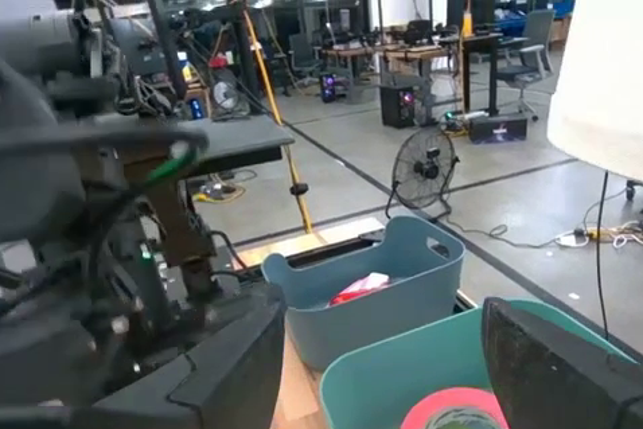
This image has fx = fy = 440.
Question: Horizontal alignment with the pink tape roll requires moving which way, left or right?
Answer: Right

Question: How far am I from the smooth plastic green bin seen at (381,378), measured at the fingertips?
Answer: 0.385 m

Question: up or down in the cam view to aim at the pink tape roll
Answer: Down

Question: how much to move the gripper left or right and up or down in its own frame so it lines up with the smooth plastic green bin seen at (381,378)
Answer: Right: 0.027 m / down: 0.248 m

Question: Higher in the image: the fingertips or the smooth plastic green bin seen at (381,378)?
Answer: The fingertips

